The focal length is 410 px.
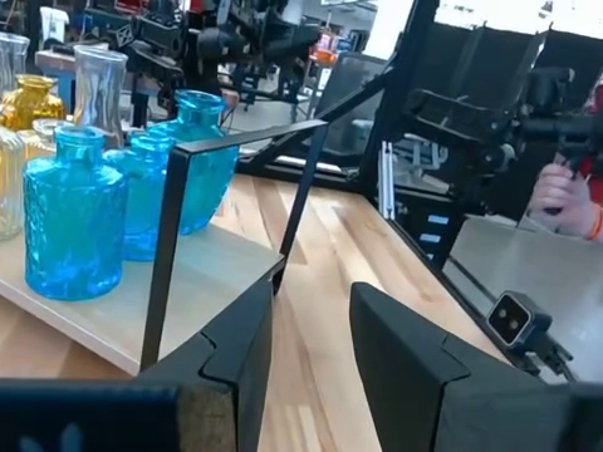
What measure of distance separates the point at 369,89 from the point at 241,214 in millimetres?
346

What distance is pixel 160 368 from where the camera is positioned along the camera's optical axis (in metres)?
0.06

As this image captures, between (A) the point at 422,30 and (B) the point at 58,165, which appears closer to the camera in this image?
(B) the point at 58,165

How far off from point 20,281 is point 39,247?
3.5cm

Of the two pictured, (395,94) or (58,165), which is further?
(395,94)

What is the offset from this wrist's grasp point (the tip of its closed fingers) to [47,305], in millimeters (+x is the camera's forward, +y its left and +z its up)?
(148, 172, -33)

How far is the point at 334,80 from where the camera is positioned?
2839 millimetres

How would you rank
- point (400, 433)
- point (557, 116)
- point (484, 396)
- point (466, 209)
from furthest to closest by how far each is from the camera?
1. point (466, 209)
2. point (557, 116)
3. point (400, 433)
4. point (484, 396)

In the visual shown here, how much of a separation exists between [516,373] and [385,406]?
0.03 m

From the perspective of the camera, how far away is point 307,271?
47.7 centimetres

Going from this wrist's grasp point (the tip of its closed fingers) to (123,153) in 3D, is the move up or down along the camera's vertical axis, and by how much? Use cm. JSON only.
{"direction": "up", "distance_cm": 7.5}

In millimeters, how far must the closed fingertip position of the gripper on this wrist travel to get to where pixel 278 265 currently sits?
283

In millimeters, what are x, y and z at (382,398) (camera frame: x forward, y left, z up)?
(84, -16, -35)

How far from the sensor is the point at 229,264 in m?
0.36

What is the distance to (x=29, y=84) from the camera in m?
0.39

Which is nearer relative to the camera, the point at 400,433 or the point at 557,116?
the point at 400,433

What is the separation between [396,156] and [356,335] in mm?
718

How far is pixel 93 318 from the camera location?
0.26 m

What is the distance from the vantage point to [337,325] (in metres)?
0.40

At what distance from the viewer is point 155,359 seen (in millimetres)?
228

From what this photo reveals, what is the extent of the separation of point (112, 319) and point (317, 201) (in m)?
0.48

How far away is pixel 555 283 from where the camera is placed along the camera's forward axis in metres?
2.68

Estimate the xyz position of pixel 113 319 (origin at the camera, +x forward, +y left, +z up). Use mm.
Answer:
(262, 125, -62)

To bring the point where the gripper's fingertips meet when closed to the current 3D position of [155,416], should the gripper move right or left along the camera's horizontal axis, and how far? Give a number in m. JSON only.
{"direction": "left", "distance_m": 0.017}

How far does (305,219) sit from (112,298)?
0.38m

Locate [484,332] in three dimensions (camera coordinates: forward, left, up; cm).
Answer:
(45.4, -19.9, -11.6)

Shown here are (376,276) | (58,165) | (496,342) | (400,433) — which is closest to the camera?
(400,433)
